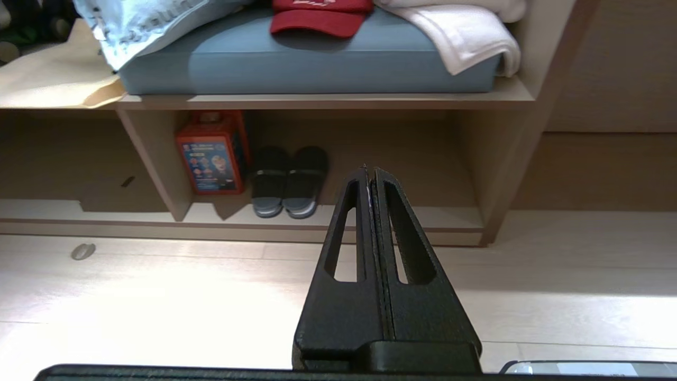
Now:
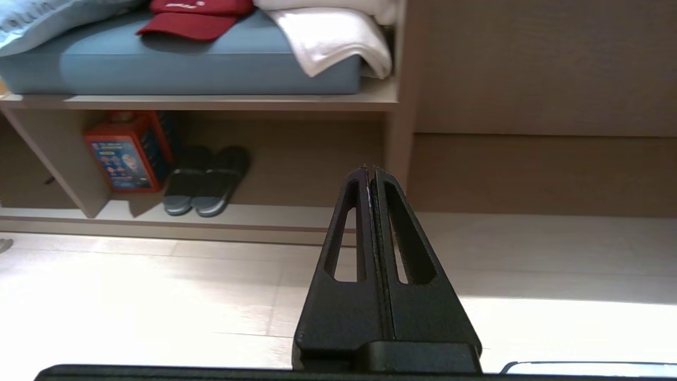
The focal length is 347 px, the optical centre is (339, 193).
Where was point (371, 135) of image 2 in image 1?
[443, 134]
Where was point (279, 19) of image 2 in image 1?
[413, 16]
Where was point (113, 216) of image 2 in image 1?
[201, 219]
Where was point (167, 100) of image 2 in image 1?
[295, 99]
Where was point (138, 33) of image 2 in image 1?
[276, 30]
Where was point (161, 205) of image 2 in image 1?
[249, 207]
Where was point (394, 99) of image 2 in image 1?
[532, 97]
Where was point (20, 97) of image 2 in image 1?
[138, 98]
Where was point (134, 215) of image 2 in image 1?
[223, 217]
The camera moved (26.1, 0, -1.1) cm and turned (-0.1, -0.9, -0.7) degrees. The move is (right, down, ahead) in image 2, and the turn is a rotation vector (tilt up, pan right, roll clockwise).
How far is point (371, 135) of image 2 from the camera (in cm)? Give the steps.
In image 1: (443, 134)
Lens distortion: small
With the camera's turn undone = (443, 134) rotated by (0.1, 0.9, 0.7) degrees = (450, 134)
Parallax in x = 450 - 371 = 79 px
Pixels from centre = 450 - 339 = 111 px
Depth = (focal length * move right - pixels from centre * move ahead) / parallax = (347 * 26.1 - 111 * (-1.1)) / 79 = (9056.7 - (-122.1)) / 79 = 9178.8 / 79 = 116.2 cm
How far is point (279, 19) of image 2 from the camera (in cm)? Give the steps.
In image 1: (413, 16)
Lens distortion: small
With the camera's turn undone = (413, 16) rotated by (0.1, 0.9, 0.7) degrees = (421, 16)
Parallax in x = 421 - 279 = 142 px
Pixels from centre = 421 - 339 = 82 px
Depth = (focal length * move right - pixels from centre * move ahead) / parallax = (347 * 26.1 - 82 * (-1.1)) / 142 = (9056.7 - (-90.2)) / 142 = 9146.9 / 142 = 64.4 cm
